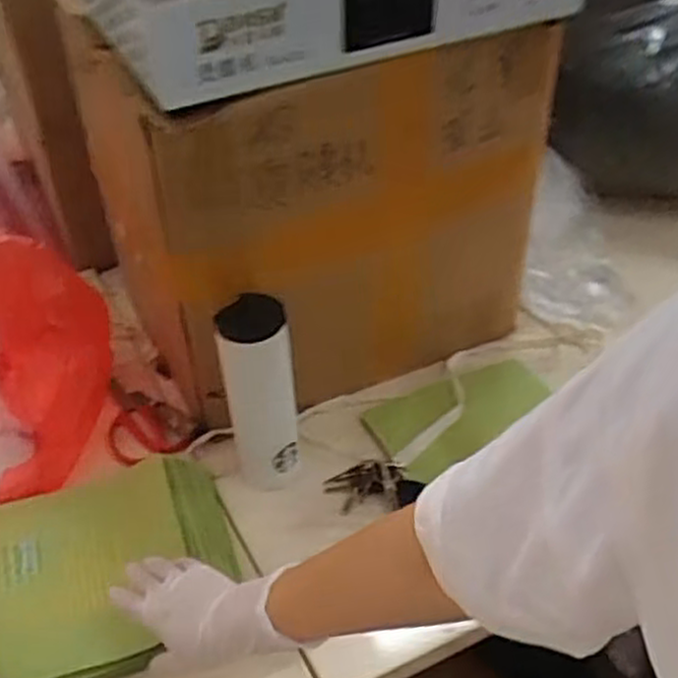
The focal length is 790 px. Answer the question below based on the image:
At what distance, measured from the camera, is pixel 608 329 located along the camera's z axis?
1044mm

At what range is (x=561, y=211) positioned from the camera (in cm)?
115.4

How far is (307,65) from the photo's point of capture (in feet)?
2.29

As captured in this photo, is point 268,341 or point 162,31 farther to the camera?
point 268,341

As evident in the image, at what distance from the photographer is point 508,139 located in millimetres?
878

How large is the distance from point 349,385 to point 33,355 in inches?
15.65

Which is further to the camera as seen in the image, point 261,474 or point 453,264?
point 453,264

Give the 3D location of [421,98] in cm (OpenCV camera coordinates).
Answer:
(7.4, -21.7, 76.7)

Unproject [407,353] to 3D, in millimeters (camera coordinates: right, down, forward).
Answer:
(89, 23, 1049)

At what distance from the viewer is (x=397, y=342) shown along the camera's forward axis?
3.377ft

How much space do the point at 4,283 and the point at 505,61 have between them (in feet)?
1.85

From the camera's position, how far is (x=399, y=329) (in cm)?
101.5

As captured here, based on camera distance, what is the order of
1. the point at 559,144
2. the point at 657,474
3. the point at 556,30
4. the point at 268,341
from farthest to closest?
the point at 559,144
the point at 556,30
the point at 268,341
the point at 657,474

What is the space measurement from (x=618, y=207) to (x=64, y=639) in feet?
3.10

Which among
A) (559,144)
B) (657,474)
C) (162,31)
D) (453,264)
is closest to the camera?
(657,474)

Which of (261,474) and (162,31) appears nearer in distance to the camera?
(162,31)

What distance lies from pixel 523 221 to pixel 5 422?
0.66 meters

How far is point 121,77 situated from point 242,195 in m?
0.15

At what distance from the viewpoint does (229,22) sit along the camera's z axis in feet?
2.12

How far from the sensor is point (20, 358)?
0.88 meters

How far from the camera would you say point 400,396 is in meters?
0.95

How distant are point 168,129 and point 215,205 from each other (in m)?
0.07

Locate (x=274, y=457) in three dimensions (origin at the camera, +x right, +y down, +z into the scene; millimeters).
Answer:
(-70, 128, 829)
